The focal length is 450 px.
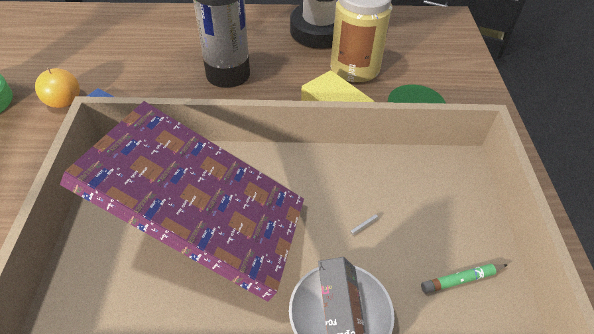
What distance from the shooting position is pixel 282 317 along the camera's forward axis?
505 mm

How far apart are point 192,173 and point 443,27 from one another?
2.043 feet

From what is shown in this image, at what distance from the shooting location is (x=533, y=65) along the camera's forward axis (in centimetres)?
207.1

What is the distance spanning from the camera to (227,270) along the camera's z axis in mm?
455

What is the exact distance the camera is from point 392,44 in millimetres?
851

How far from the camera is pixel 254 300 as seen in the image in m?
0.518

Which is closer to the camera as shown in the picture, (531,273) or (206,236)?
(206,236)

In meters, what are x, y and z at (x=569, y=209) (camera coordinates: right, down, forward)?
(0.932, 0.144, 1.552)

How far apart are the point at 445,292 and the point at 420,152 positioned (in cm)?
22.0

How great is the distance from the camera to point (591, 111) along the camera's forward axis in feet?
6.159

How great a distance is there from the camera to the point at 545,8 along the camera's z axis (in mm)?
2392

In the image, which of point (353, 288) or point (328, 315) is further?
point (353, 288)

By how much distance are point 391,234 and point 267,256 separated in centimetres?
17.9

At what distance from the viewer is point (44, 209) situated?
20.95 inches

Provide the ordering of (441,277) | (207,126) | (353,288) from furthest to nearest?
(207,126), (441,277), (353,288)

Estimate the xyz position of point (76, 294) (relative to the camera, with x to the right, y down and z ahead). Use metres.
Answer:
(-0.252, 0.146, 0.518)

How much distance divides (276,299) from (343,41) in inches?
16.43

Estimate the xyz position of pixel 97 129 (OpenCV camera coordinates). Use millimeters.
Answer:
(-291, -55, 661)

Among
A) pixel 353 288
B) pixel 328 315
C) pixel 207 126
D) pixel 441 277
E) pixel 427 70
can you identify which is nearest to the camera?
pixel 328 315

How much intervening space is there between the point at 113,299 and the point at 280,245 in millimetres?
201

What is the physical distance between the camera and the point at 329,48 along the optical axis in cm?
84.0

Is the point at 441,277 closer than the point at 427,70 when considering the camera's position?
Yes

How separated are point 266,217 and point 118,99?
0.278m
